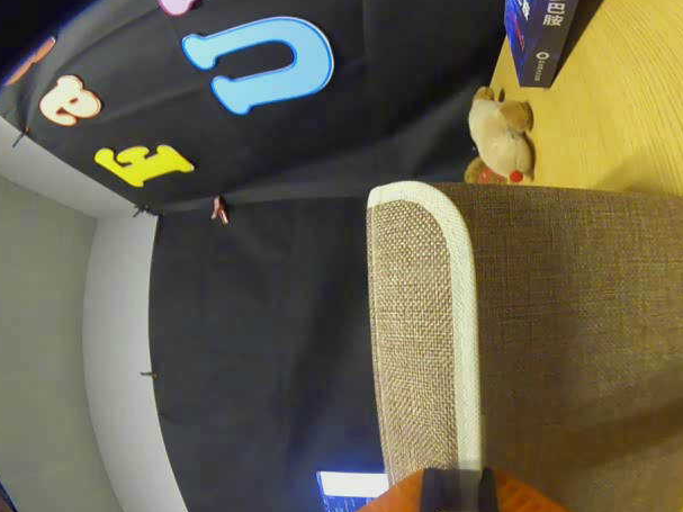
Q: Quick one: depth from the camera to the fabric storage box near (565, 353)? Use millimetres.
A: 120 mm.
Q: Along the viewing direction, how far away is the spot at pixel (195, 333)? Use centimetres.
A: The spot at pixel (195, 333) sits about 139.4 cm away.
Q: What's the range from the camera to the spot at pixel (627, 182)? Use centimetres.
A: The depth is 21.1 cm.
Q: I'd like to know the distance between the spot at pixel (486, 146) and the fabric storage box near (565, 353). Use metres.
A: Around 0.436 m.
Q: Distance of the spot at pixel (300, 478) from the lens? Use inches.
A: The spot at pixel (300, 478) sits about 42.4 in away.
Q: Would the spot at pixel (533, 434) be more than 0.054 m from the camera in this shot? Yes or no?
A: Yes
